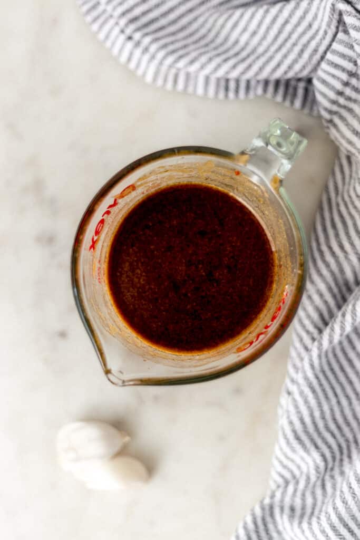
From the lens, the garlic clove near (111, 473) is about 15.0 inches away.
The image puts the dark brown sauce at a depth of 13.9 inches.
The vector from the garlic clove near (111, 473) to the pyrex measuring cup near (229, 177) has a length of 5.6 inches.
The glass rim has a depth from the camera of 13.6 inches.
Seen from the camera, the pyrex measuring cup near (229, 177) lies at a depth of 14.0 inches.
